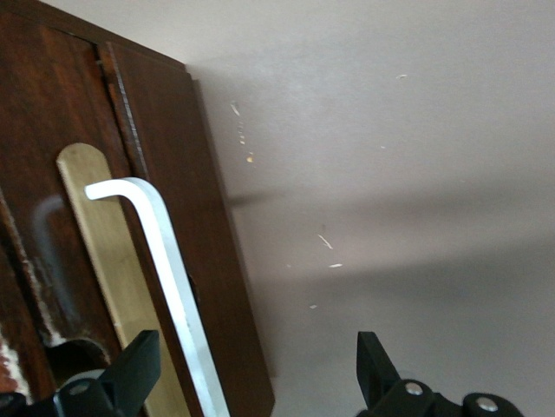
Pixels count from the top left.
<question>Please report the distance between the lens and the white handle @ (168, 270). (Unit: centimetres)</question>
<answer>15.8 centimetres</answer>
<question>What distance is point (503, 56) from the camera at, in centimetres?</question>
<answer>24.1 centimetres</answer>
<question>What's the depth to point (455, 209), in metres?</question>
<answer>0.272 metres</answer>
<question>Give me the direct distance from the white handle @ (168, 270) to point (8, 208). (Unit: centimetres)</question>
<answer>6.6 centimetres</answer>
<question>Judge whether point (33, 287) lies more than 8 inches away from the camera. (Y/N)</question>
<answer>N</answer>
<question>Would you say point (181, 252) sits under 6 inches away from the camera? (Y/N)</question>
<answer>N</answer>
